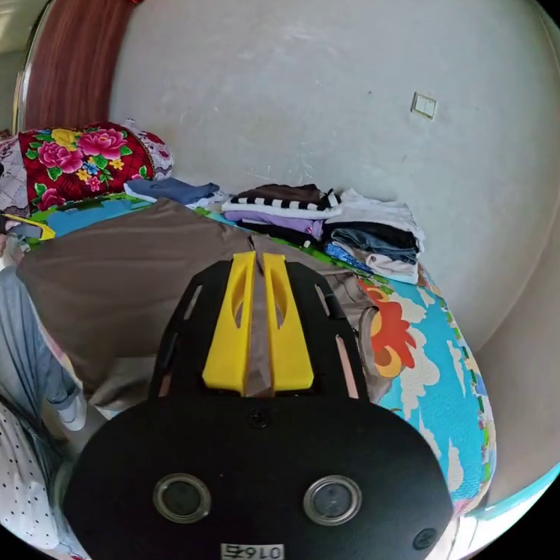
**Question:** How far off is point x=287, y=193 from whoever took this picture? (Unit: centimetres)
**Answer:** 89.6 cm.

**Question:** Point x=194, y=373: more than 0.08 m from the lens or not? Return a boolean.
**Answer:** False

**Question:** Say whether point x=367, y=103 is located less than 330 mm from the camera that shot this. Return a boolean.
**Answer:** False

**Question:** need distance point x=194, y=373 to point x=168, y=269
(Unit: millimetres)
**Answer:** 512 mm.

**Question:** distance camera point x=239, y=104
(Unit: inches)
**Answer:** 35.8 in.

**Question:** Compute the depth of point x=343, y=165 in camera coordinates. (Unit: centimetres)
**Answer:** 95.9 cm.

